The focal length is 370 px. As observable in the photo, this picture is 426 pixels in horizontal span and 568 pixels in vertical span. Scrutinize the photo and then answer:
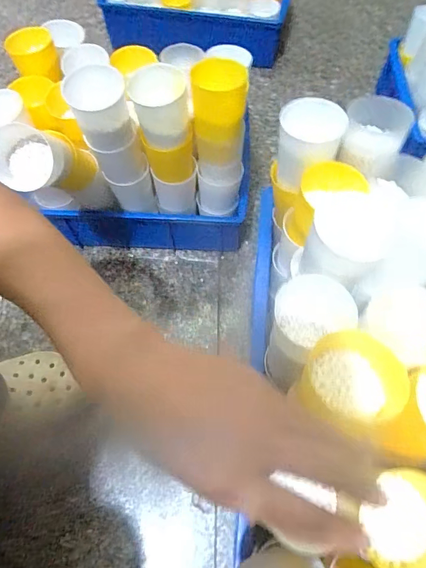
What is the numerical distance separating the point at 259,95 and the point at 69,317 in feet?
2.518

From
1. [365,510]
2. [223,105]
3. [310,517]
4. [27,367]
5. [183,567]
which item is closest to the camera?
[310,517]

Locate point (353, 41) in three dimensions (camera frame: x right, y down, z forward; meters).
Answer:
(0.334, -0.574, 0.880)

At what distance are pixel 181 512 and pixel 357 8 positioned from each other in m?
1.150

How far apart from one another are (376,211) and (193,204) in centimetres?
32.6

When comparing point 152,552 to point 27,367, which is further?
point 27,367

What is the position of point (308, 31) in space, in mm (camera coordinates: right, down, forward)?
(233, -618, 908)

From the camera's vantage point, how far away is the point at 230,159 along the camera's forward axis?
465 mm

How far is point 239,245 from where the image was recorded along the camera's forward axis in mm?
637

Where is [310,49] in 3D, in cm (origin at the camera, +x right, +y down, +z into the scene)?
(23.3, -55.8, 88.3)

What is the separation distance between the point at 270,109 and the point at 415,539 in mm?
750

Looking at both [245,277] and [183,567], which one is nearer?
[183,567]

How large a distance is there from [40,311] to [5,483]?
0.396 meters

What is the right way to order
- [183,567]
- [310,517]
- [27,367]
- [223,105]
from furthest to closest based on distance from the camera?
[27,367]
[183,567]
[223,105]
[310,517]

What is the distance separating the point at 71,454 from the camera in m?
0.503

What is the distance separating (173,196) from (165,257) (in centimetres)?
12.2

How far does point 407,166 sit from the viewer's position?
0.368 m

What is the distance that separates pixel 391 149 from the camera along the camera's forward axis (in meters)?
0.363

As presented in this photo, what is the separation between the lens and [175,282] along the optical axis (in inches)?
24.62

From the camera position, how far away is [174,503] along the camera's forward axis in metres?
0.494

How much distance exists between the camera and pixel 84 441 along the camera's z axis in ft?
1.666

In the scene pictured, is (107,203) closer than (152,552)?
No

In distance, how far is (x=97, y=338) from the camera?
209mm
